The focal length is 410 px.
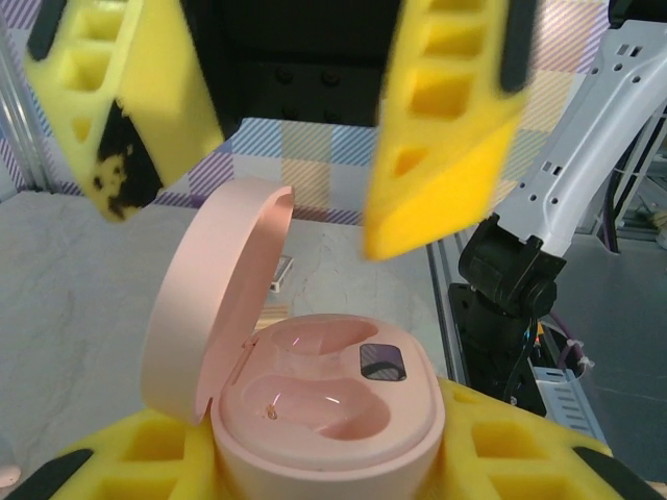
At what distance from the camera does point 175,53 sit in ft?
0.34

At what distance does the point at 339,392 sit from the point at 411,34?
0.07m

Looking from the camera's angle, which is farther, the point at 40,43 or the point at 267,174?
the point at 267,174

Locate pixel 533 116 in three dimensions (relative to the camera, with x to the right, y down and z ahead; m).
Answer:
(0.322, -0.212, 0.636)

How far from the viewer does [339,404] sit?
0.06 metres

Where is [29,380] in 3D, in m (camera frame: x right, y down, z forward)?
(-0.292, 0.127, 0.396)

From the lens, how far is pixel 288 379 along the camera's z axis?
2.71 inches

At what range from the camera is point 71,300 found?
49.4 cm

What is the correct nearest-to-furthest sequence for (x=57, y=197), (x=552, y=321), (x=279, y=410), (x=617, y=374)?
(x=279, y=410) → (x=617, y=374) → (x=552, y=321) → (x=57, y=197)

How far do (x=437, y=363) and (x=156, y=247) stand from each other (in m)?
0.42

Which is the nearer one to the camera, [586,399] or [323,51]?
[323,51]

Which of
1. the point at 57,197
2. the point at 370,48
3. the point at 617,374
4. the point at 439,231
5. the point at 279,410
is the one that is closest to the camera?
the point at 279,410

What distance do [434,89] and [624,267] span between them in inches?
27.85

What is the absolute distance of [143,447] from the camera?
2.60 inches

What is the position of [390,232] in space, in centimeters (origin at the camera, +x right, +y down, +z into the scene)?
(1.1, -0.3, 7.4)

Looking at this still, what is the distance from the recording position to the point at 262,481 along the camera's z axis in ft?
0.17

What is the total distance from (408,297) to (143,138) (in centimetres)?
47.5

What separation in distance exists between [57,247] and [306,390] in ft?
2.12

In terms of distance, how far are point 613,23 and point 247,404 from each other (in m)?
0.42

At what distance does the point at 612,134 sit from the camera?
1.083ft

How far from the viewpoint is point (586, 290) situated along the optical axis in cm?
57.6

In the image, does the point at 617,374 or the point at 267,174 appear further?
the point at 267,174

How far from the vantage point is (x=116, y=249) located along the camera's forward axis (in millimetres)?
589
